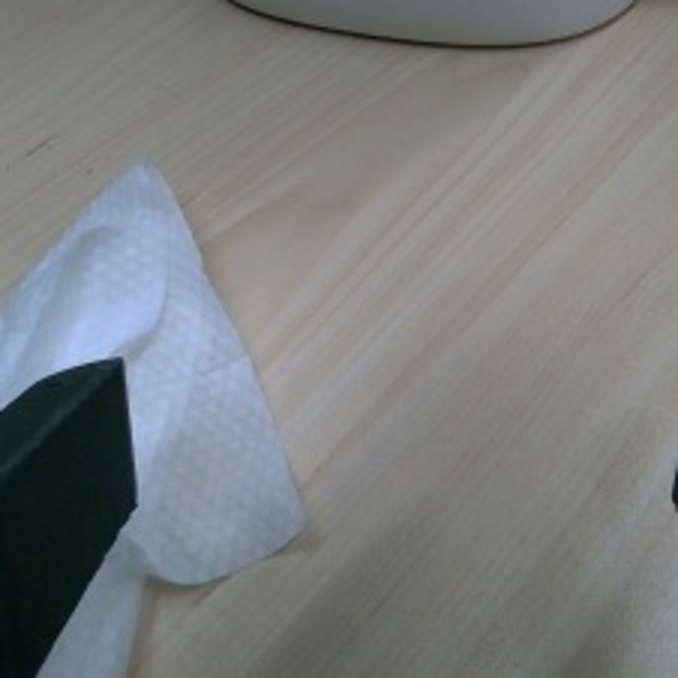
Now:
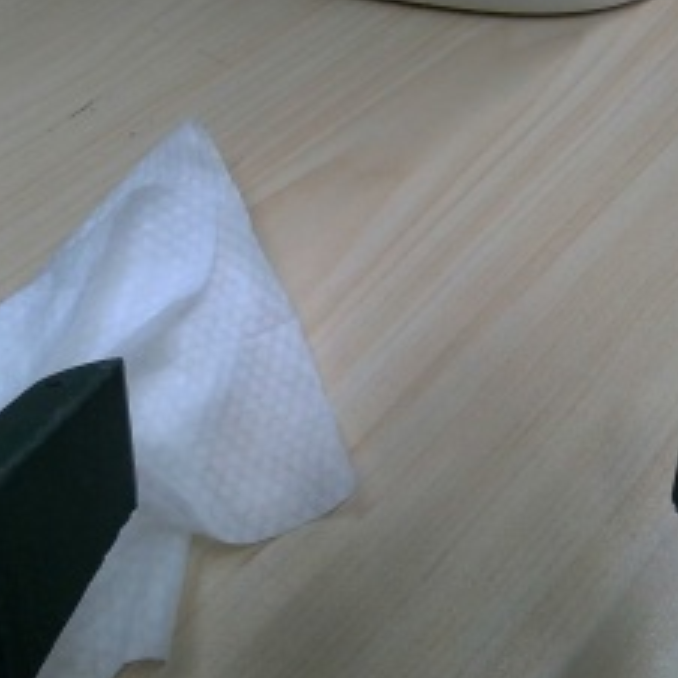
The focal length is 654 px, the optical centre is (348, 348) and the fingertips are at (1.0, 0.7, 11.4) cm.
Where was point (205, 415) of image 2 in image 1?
[158, 455]
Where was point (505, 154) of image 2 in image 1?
[454, 184]
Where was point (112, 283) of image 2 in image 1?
[63, 326]
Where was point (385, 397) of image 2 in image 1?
[336, 431]
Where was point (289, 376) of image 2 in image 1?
[241, 413]
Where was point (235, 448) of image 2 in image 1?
[188, 487]
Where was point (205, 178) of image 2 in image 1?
[156, 217]
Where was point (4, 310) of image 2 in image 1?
out of view
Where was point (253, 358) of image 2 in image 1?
[206, 396]
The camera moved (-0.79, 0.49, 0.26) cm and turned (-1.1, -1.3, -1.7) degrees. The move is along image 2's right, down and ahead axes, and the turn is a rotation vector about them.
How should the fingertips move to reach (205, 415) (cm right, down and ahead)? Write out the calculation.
Match in image 1: (158, 455)
Lens distortion: small
Without the rotation = (158, 455) rotated by (1.1, 1.3, 1.7) degrees = (172, 436)
Disparity in x = 172 − 205 = -33 px
Pixels from centre = 172 − 348 = -176 px
Depth = (focal length × move right − pixels from centre × move ahead) ÷ disparity = (654 × (-0.79) − (-176) × 0.26) ÷ (-33) = (-516.66 − (-45.76)) ÷ (-33) = -470.9 ÷ (-33) = 14.3 cm
Right of the camera = (x − centre x) × depth ÷ focal length = (205 − 348) × 14.3 ÷ 654 = -3.1 cm
Down from the camera = (y − centre y) × depth ÷ focal length = (415 − 348) × 14.3 ÷ 654 = 1.5 cm
From the fingertips = (right, down, depth) − fingertips = (-3.1, 1.5, 14.3) − (1.0, 0.7, 11.4) = (-4.1, 0.8, 2.9) cm
If I closed now, would that point be between the fingertips? no
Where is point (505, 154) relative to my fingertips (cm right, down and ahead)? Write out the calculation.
Match in image 1: (454, 184)
Lens distortion: small
Without the rotation = (454, 184) rotated by (1.1, 1.3, 1.7) degrees = (475, 173)
Disparity in x = 475 − 505 = -30 px
Pixels from centre = 475 − 348 = 127 px
Depth = (focal length × move right − pixels from centre × move ahead) ÷ disparity = (654 × (-0.79) − 127 × 0.26) ÷ (-30) = (-516.66 − 33.02) ÷ (-30) = -549.68 ÷ (-30) = 18.3 cm
Right of the camera = (x − centre x) × depth ÷ focal length = (505 − 348) × 18.3 ÷ 654 = 4.4 cm
Down from the camera = (y − centre y) × depth ÷ focal length = (154 − 348) × 18.3 ÷ 654 = -5.4 cm
From the fingertips = (right, down, depth) − fingertips = (4.4, -5.4, 18.3) − (1.0, 0.7, 11.4) = (3.4, -6.1, 6.9) cm
If I closed now, would that point be between the fingertips? no
